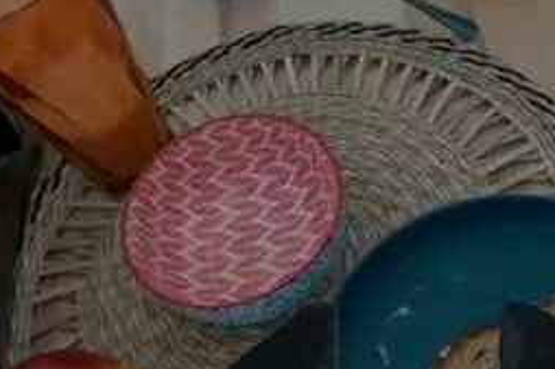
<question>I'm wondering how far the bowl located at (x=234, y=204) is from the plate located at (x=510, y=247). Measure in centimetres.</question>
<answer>14.8 cm.</answer>
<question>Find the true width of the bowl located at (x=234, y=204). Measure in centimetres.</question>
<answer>12.0 cm.</answer>
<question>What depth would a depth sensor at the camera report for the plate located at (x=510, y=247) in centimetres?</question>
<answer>38.1 cm.</answer>
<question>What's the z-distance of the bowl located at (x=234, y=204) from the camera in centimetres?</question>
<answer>37.3 cm.</answer>
